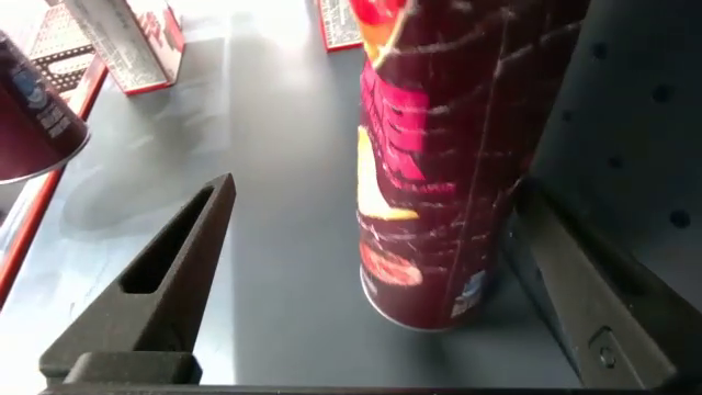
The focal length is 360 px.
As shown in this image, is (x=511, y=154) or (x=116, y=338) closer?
(x=116, y=338)

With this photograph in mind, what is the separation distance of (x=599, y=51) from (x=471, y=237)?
0.074 m

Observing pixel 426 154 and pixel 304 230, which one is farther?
pixel 304 230

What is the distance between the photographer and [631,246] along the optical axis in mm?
119

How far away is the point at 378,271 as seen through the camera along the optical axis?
0.491 feet

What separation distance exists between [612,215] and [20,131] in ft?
0.923

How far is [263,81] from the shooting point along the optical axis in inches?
14.15

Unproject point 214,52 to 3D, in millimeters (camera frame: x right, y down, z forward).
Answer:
(-153, -164, 406)

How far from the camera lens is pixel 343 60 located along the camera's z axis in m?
0.364

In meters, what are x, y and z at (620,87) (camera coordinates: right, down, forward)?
(0.085, -0.034, 0.111)

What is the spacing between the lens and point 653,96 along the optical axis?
102 mm

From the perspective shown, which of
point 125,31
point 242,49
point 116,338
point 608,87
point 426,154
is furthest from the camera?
point 242,49

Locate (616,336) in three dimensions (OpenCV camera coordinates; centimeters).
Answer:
(5.6, 2.9, 7.4)

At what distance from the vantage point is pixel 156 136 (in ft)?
1.059

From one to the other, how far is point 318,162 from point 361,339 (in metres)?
0.142

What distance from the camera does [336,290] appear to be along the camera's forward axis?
21.6cm

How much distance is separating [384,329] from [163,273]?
140 mm

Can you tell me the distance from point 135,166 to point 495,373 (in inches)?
11.97

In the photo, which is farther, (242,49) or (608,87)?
(242,49)

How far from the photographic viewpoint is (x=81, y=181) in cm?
29.1

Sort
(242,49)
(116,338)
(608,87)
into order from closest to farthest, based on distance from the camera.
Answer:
(116,338) < (608,87) < (242,49)

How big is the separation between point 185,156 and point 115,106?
0.397ft

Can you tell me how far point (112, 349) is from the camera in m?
0.065
